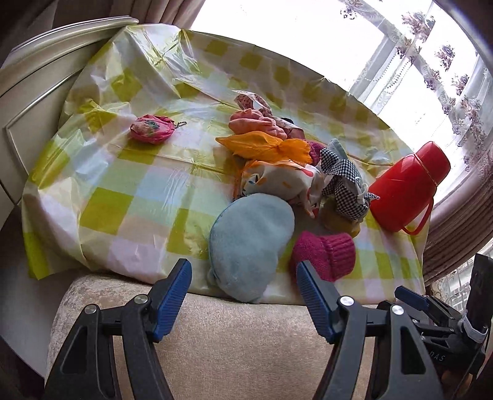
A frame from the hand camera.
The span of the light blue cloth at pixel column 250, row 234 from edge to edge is 2.8 inches.
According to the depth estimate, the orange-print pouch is 8.7 inches from the camera.
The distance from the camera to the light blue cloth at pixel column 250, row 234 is 7.0 inches.
